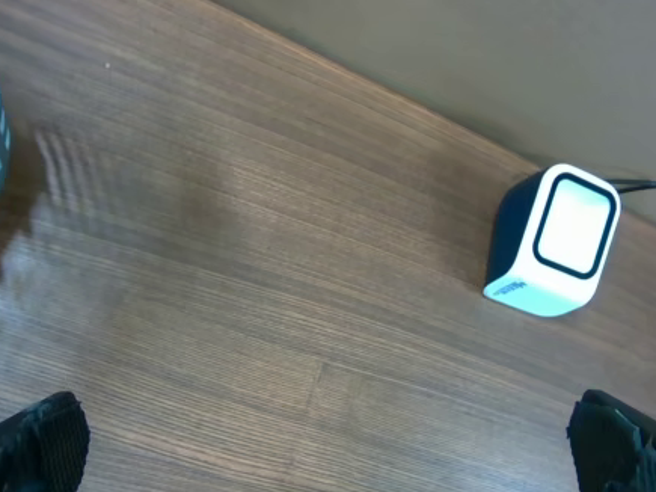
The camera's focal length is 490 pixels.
depth to pixel x=477, y=21 = 16.0 inches.
depth at pixel x=44, y=278 = 13.9 inches.
straight-line distance pixel x=261, y=358 to pixel x=44, y=278 = 6.7 inches.
sensor-to-pixel x=261, y=358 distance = 15.2 inches.
Distance (pixel x=284, y=133, pixel x=358, y=52) = 4.4 inches.
Euclidean distance pixel x=477, y=21 to pixel x=465, y=118 = 4.7 inches.
pixel x=460, y=279 z distance from camera = 18.4 inches.
depth at pixel x=284, y=133 = 17.6 inches.
